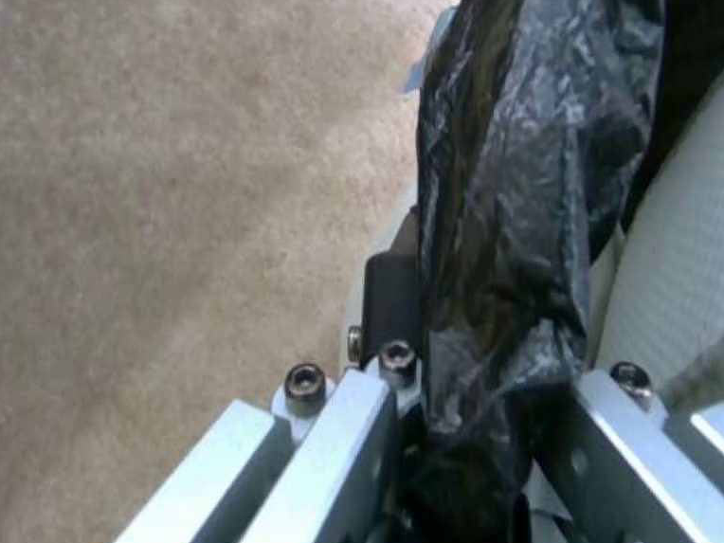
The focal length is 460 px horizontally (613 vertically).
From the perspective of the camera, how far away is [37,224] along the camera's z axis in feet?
1.35

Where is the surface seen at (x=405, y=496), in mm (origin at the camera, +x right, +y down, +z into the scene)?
(9, 34, 95)

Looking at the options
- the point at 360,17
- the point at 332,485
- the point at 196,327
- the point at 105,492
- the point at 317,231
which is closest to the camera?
the point at 332,485

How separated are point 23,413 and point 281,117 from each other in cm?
30.6

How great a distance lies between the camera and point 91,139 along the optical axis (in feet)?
1.46

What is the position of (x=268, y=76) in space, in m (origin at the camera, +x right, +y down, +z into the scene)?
(-0.105, -0.166, 0.525)

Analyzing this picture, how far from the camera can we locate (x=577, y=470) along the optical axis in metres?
0.08

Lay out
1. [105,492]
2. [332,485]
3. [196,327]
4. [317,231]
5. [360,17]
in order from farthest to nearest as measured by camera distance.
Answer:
[360,17], [317,231], [196,327], [105,492], [332,485]

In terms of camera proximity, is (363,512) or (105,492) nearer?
(363,512)

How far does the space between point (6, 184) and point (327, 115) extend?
0.30m

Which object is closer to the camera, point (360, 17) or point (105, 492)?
point (105, 492)

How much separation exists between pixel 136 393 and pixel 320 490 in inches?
14.87

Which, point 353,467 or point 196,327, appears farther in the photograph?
point 196,327

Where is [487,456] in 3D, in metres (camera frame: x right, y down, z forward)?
(0.022, 0.024, 0.081)

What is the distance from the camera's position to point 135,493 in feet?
1.24

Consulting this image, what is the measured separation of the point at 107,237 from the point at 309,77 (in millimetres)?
251

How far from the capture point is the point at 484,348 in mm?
83

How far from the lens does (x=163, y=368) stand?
0.41 metres

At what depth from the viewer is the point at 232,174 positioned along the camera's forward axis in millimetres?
479

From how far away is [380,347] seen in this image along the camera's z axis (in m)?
0.10

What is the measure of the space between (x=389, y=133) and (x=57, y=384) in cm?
37.8

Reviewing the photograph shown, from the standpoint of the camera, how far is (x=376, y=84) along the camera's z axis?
22.51 inches

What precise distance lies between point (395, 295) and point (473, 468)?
40 mm
